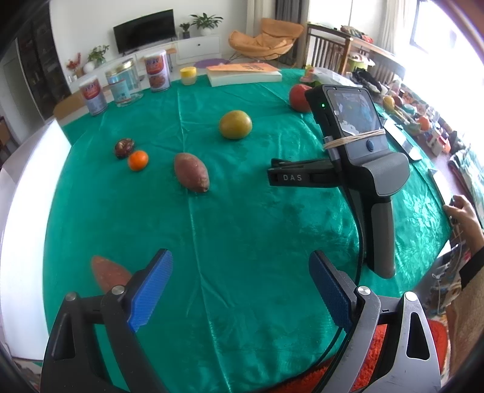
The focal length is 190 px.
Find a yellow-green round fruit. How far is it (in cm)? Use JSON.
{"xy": [235, 124], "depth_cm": 27.9}
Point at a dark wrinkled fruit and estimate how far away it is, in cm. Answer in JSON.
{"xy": [124, 147], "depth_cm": 27.9}
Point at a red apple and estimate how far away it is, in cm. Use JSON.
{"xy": [297, 98], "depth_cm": 33.7}
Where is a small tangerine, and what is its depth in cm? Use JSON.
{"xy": [138, 160], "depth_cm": 25.7}
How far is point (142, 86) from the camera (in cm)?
43.8
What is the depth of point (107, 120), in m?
0.378
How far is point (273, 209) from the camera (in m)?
0.234
